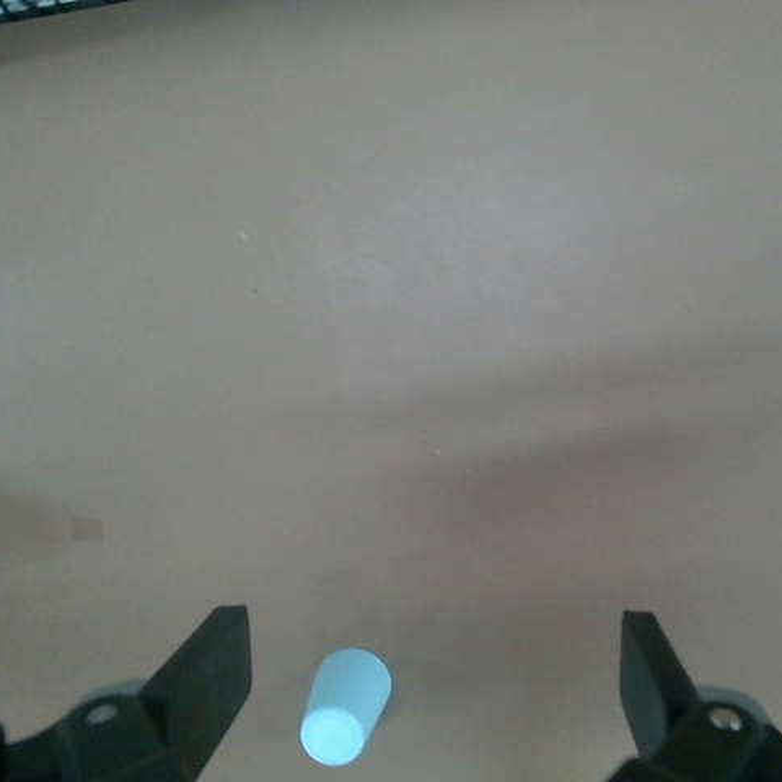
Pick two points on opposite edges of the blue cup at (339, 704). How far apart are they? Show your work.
Real size: about 6.5 cm
Opposite edges: (311, 692), (376, 721)
Size in pixels = sqrt((376 - 311)^2 + (721 - 692)^2) = 71 px
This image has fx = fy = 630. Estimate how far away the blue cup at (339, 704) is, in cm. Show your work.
Depth = focal length * real size / size in pixels = 630 * 6.5 / 71 = 57.7 cm
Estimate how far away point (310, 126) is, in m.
0.549
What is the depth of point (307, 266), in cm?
56.7
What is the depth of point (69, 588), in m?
0.620
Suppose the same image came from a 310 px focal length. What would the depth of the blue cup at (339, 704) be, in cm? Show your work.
Depth = focal length * real size / size in pixels = 310 * 6.5 / 71 = 28.4 cm
